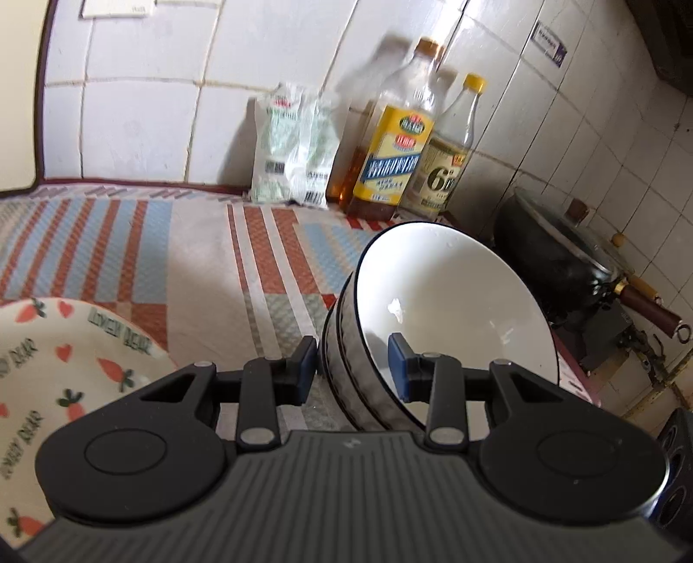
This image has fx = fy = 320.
Is the striped cloth at (195, 242) more in the foreground than the pot at (558, 260)? (yes/no)

yes

Is the spot at (436, 425) more in the foreground than the spot at (435, 134)? (yes/no)

yes

Is the spot at (230, 264) more in the foreground than the spot at (231, 160)? (yes/no)

yes

Is the spot at (262, 231) more in the foreground than the spot at (389, 209)? (yes/no)

yes

Depth to the spot at (325, 120), please. (Unit: inches) Tell me briefly.

I'd estimate 15.1 in.

How far would I have to move to get from the spot at (389, 209) to the pot at (558, 260) in a straight line? (Unit: inches) Tell me briefly.

Roughly 11.1 in in a straight line.

How distant is the striped cloth at (195, 242) from the spot at (262, 231)? (Unit: inches) Tell me briefly.

My estimate is 3.1 in.

